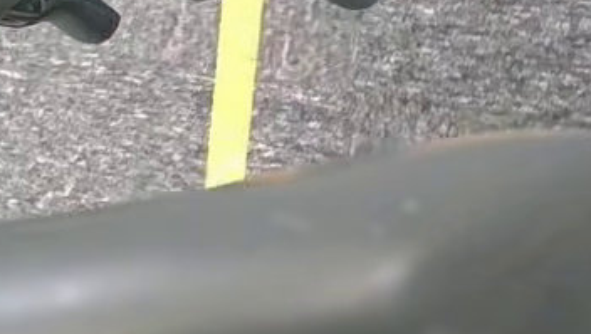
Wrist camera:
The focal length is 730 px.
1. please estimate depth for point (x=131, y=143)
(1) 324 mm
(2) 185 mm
1
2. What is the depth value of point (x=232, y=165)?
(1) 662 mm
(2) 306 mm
2
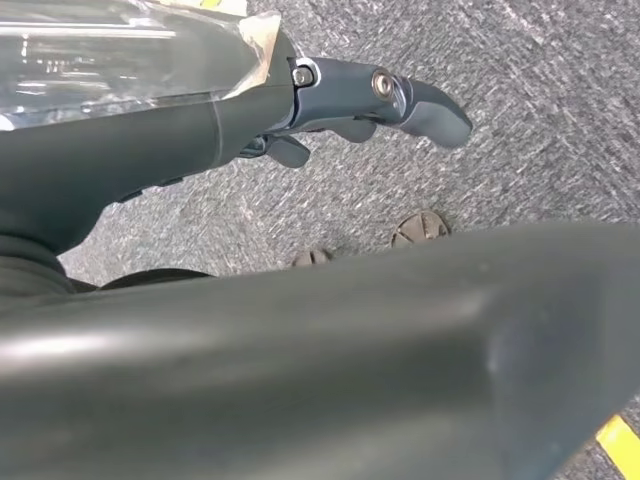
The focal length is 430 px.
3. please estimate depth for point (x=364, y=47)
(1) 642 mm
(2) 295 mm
2
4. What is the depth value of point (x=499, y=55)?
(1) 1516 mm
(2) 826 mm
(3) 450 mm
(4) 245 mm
4
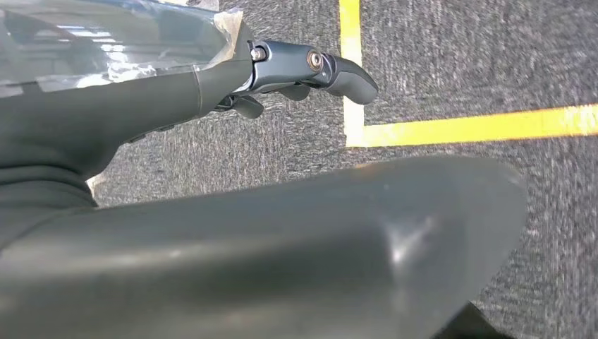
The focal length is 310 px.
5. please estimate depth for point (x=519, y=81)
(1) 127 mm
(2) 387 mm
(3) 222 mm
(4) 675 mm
3
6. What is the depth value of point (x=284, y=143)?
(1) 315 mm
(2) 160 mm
1
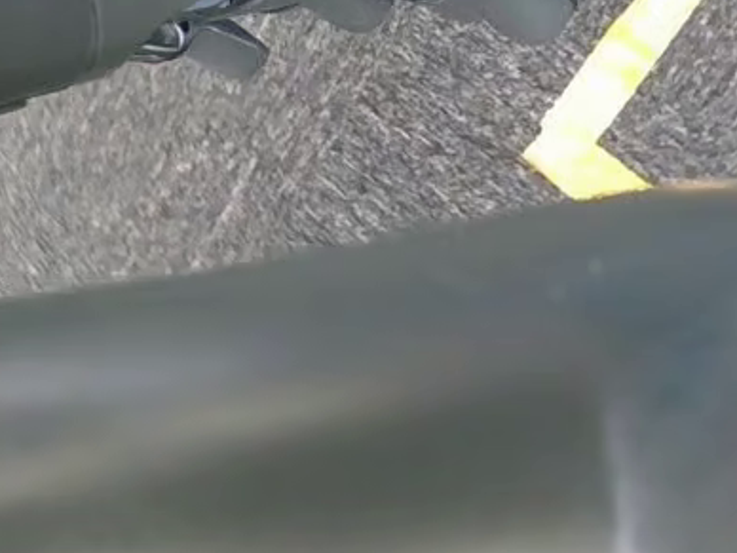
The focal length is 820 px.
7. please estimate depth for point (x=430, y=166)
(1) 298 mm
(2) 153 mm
1
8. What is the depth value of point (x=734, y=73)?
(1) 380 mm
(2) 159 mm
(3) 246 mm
3
